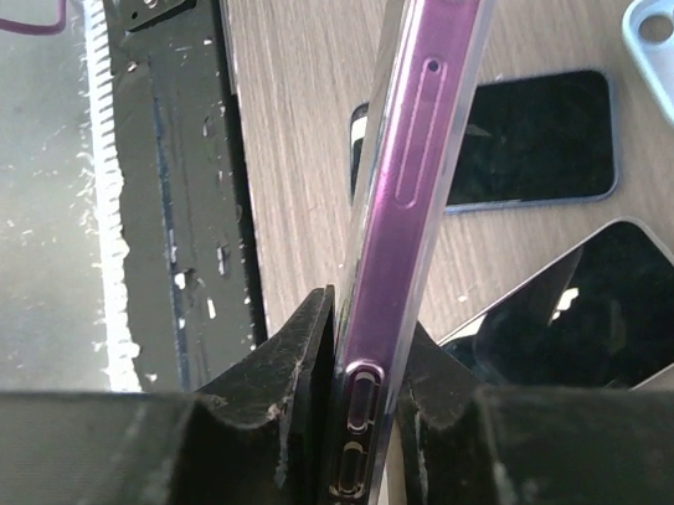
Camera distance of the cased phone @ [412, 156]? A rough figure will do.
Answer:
7 cm
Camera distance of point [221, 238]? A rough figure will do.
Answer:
37 cm
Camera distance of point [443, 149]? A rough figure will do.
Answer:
7 cm
